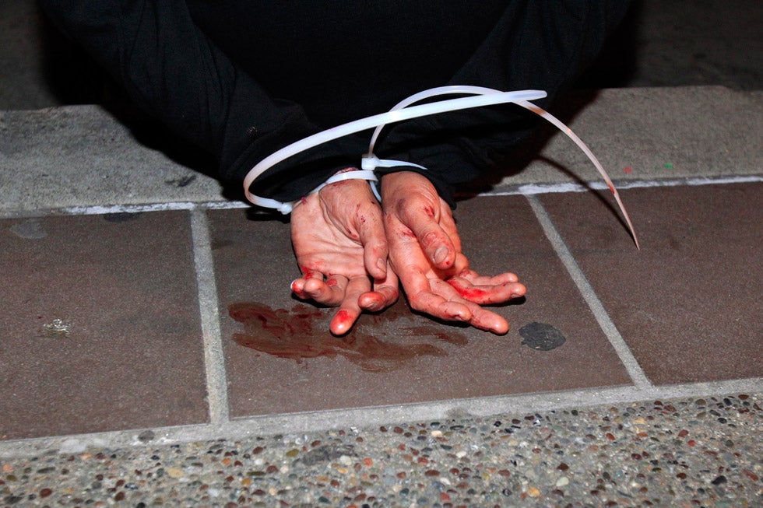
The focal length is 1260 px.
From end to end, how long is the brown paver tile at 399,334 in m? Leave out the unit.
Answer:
0.39
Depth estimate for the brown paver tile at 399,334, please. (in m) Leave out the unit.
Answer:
1.32
